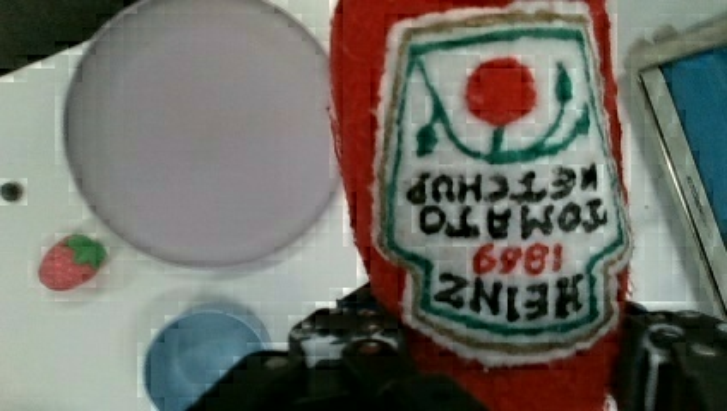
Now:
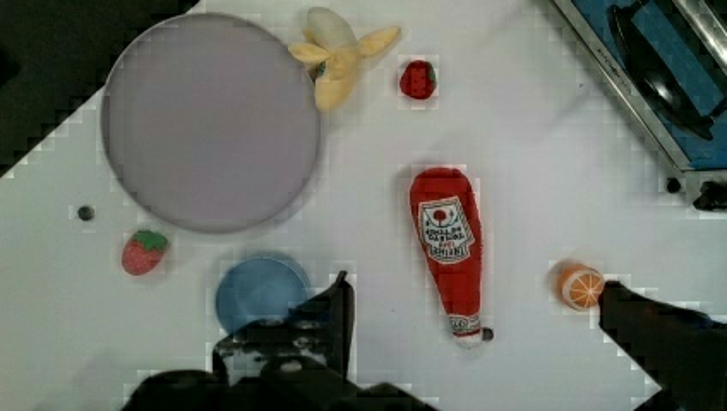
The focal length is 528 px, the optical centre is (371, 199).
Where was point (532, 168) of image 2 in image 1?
hidden
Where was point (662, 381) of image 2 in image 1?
on the gripper
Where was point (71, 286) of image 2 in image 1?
[3, 120]
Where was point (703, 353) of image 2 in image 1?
on the gripper
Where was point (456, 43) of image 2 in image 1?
out of view
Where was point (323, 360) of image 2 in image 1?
on the gripper
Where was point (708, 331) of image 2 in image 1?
on the gripper
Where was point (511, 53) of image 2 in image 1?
out of view
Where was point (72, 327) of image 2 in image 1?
out of view
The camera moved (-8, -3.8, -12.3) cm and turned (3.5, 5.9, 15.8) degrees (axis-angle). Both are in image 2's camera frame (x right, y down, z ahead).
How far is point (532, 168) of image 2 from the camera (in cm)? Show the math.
Match in image 1: hidden, so can't triangulate
Depth by eye ≈ 63.4 cm
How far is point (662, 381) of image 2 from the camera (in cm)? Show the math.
Match in image 1: it moves with the camera, so can't triangulate
Depth by eye ≈ 13.8 cm
